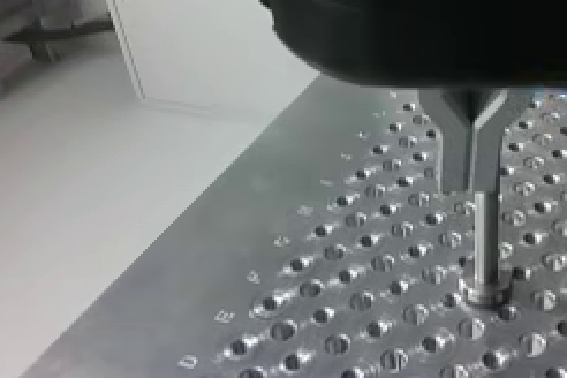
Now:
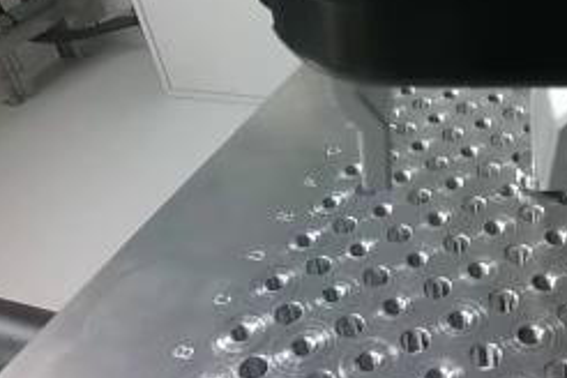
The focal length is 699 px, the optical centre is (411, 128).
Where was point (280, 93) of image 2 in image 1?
[234, 168]
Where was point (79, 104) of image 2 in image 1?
[49, 108]
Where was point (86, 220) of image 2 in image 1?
[48, 229]
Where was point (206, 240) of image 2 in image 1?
[144, 340]
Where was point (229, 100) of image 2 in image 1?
[202, 111]
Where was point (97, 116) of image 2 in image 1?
[67, 121]
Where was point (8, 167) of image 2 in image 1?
out of view
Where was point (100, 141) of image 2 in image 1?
[68, 147]
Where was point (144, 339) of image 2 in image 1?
out of view
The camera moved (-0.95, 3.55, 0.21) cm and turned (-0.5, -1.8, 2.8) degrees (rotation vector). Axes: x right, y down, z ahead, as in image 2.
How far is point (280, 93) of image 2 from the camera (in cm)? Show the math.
Match in image 1: (234, 168)
Lens distortion: small
Without the rotation = (234, 168) rotated by (0.5, 1.8, -2.8) degrees = (259, 170)
Shift in y = 170 - 93 = 77 px
Pixels from centre = 170 - 128 = 42 px
Depth = (focal length · move down - pixels from centre · move ahead) / shift = (699 · 3.55 - 42 · 0.21) / 77 = (2481.45 - 8.82) / 77 = 2472.63 / 77 = 32.1 cm
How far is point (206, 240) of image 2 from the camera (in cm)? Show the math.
Match in image 1: (144, 340)
Lens distortion: small
Without the rotation = (144, 340) rotated by (0.5, 1.8, -2.8) degrees = (180, 343)
Shift in y = 343 - 240 = 103 px
Pixels from centre = 343 - 128 = 215 px
Depth = (focal length · move down - pixels from centre · move ahead) / shift = (699 · 3.55 - 215 · 0.21) / 103 = (2481.45 - 45.15) / 103 = 2436.3 / 103 = 23.7 cm
